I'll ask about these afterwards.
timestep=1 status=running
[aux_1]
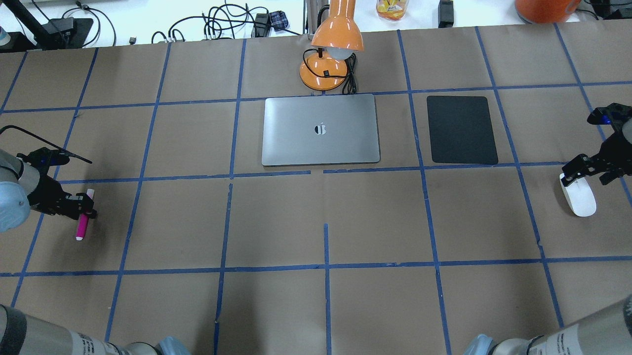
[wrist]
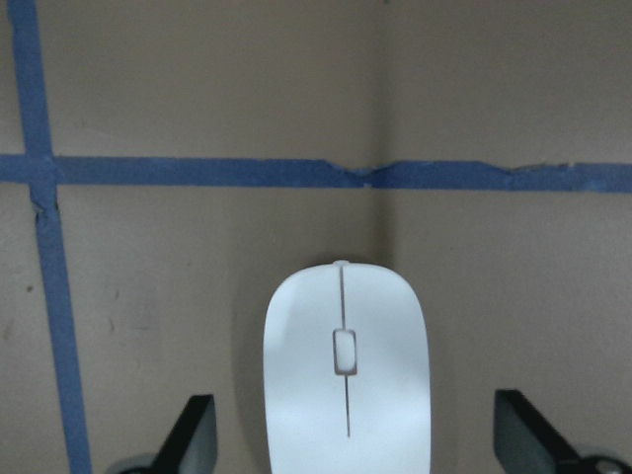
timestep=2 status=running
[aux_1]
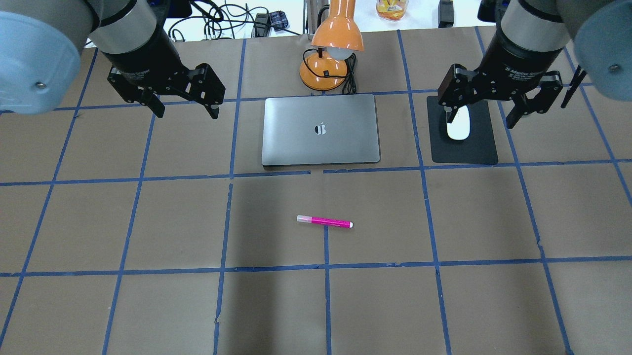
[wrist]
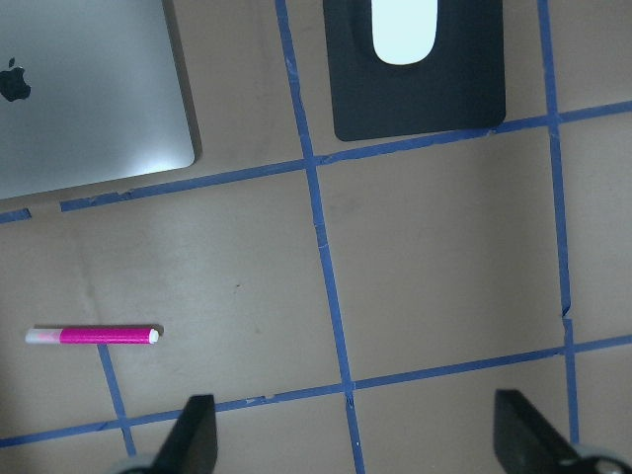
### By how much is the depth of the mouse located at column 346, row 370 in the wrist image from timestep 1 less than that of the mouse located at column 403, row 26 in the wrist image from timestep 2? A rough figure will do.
0.26 metres

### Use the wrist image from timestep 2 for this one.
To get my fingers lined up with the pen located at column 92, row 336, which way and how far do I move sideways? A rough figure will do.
Left by 0.24 metres

